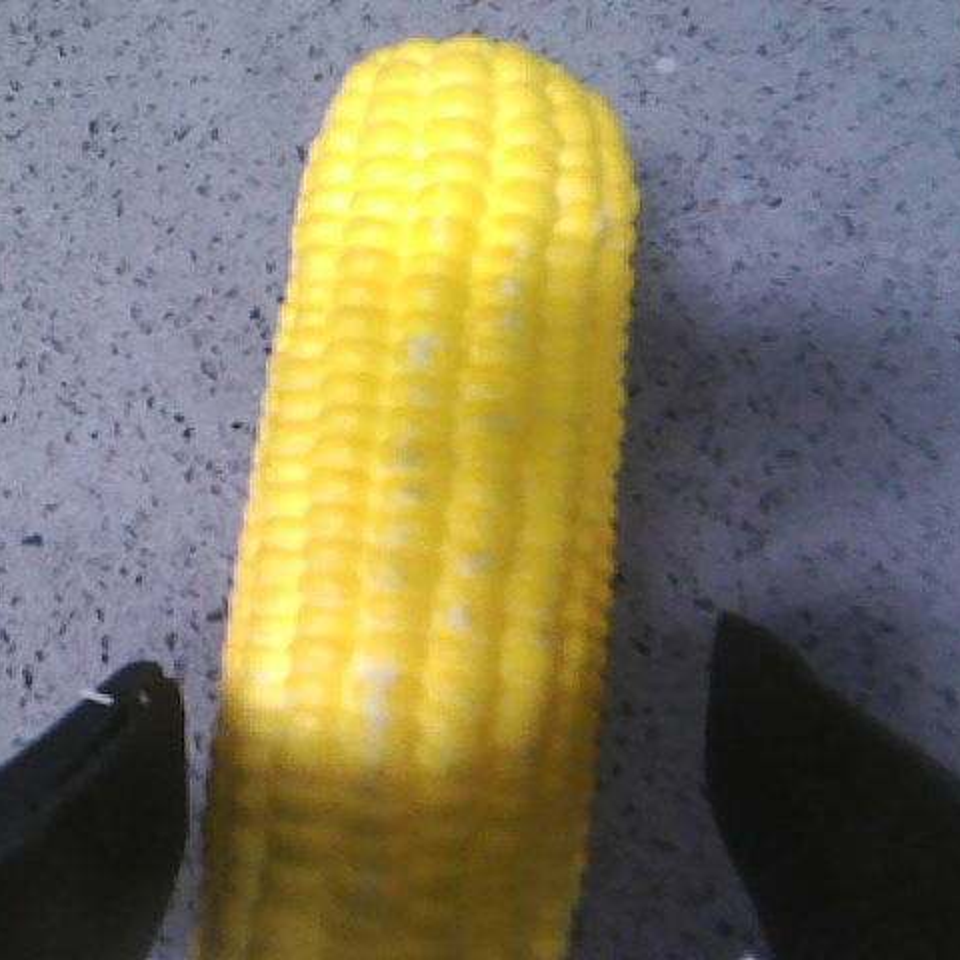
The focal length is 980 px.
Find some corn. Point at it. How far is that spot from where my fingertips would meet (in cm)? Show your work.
Where the fingertips would meet: pixel (459, 727), depth ≈ 11.7 cm
Corn: pixel (415, 655), depth ≈ 10.7 cm
Ahead = object depth - fingertip depth = 10.7 - 11.7 = -1.0 cm
Right of the fingertips ≈ -0.5 cm
Down from the fingertips ≈ -1.0 cm
Total distance = sqrt(ahead^2 + right^2 + down^2) = sqrt((-1.0)^2 + (-0.5)^2 + (-1.0)^2) = 1.5 cm
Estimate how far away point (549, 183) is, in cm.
12.1
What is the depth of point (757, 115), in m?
0.18
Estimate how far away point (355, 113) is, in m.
0.13
